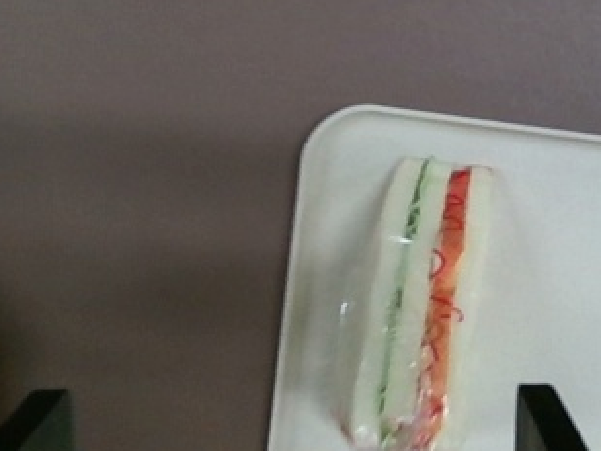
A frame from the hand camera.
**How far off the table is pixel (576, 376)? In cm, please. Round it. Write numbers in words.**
zero centimetres

